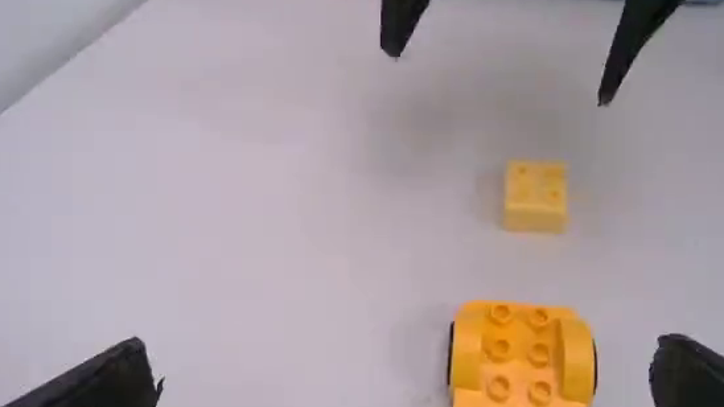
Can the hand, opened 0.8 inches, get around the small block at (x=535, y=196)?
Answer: no
